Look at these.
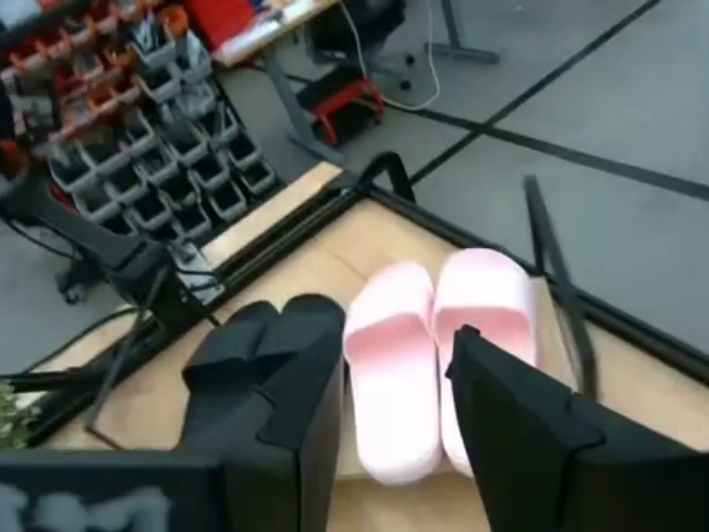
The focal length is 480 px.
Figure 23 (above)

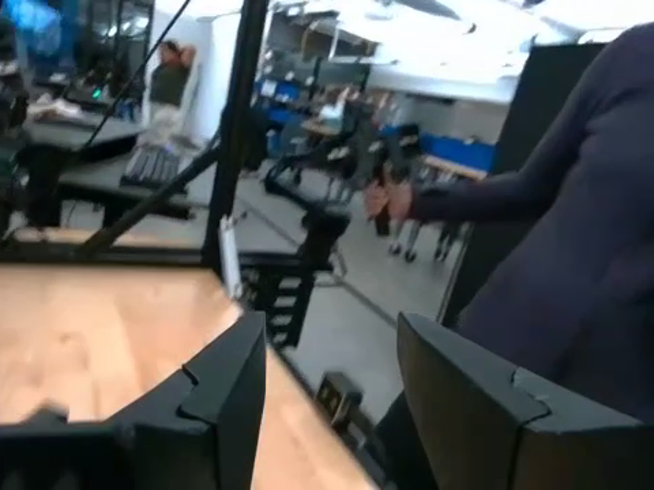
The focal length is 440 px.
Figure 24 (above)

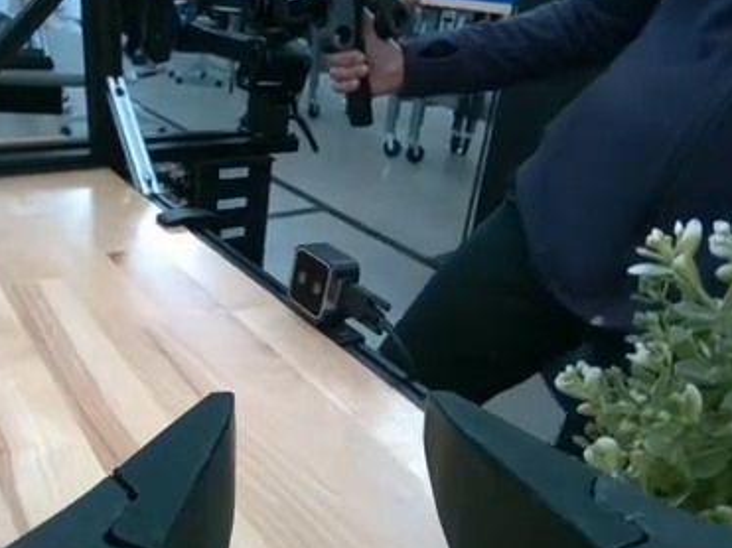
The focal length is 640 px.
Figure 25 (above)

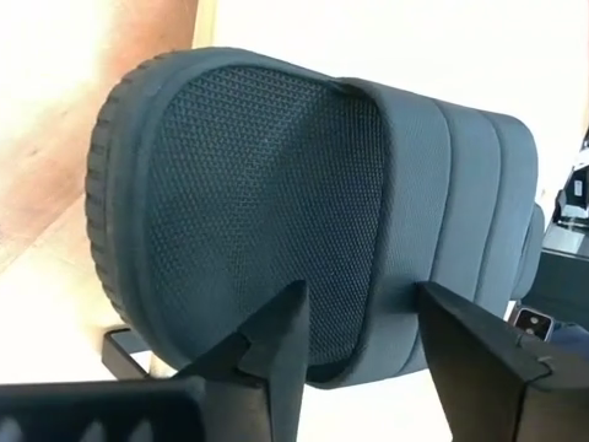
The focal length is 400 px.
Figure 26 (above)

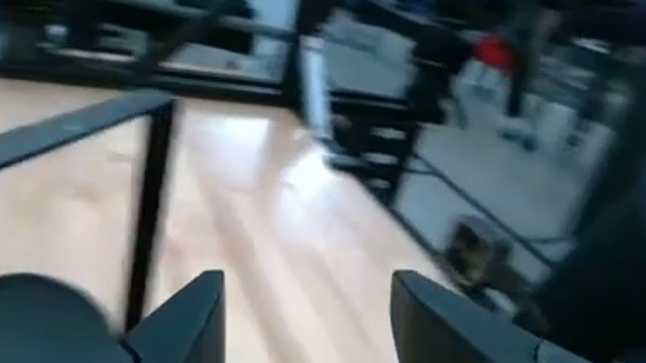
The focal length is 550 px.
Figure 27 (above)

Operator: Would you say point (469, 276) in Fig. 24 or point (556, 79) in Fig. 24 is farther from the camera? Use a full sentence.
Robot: Comparing how far point (469, 276) in Fig. 24 and point (556, 79) in Fig. 24 are from the camera, the farther is point (469, 276) in Fig. 24.
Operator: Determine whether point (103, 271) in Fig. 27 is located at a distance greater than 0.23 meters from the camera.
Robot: Yes
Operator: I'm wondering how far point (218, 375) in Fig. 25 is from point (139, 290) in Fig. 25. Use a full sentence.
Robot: The segment joining point (139, 290) in Fig. 25 and point (218, 375) in Fig. 25 has a length of 0.13 meters.
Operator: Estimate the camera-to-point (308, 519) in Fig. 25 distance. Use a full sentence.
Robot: The estimated depth of point (308, 519) in Fig. 25 from the camera is 0.29 meters.
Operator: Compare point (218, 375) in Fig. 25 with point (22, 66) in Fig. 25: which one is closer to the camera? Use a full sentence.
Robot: Between point (218, 375) in Fig. 25 and point (22, 66) in Fig. 25, the one more in the foreground is point (218, 375) in Fig. 25.
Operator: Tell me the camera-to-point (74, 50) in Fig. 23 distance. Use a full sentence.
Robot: Point (74, 50) in Fig. 23 is at a depth of 1.82 meters.
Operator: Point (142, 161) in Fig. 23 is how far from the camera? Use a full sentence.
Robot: Point (142, 161) in Fig. 23 lies at roughly 2.08 meters from the camera.
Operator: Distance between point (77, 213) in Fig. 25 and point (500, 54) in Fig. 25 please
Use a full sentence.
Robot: The direct distance between point (77, 213) in Fig. 25 and point (500, 54) in Fig. 25 works out to 0.48 meters.
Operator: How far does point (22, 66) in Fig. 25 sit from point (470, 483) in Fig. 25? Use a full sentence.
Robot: The distance from point (470, 483) in Fig. 25 to point (22, 66) in Fig. 25 is 1.00 meters.
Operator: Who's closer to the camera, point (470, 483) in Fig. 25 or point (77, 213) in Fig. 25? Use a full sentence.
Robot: Between point (470, 483) in Fig. 25 and point (77, 213) in Fig. 25, the one that comes first in depth is point (470, 483) in Fig. 25.
